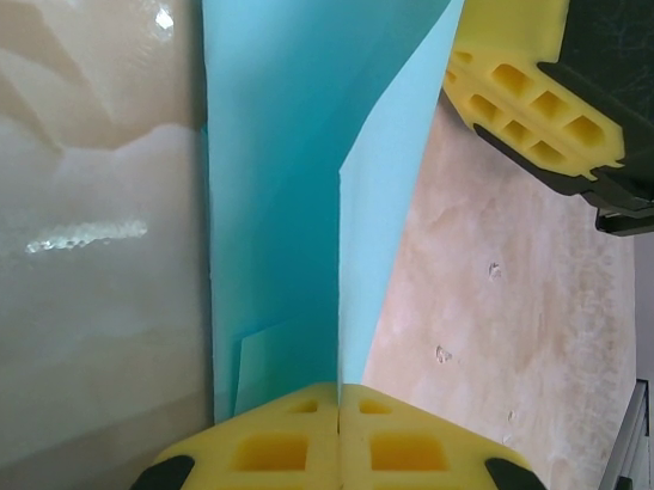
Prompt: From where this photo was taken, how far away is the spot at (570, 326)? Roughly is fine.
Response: The spot at (570, 326) sits about 12 inches away.

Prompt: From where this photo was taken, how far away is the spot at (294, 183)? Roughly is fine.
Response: The spot at (294, 183) sits about 4 inches away.

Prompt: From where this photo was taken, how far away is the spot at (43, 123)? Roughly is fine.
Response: The spot at (43, 123) sits about 3 inches away.

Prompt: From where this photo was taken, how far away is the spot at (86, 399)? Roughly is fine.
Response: The spot at (86, 399) sits about 3 inches away.

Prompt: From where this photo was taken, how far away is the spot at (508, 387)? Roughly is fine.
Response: The spot at (508, 387) sits about 8 inches away.

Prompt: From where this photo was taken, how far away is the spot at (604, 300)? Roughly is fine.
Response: The spot at (604, 300) sits about 15 inches away.

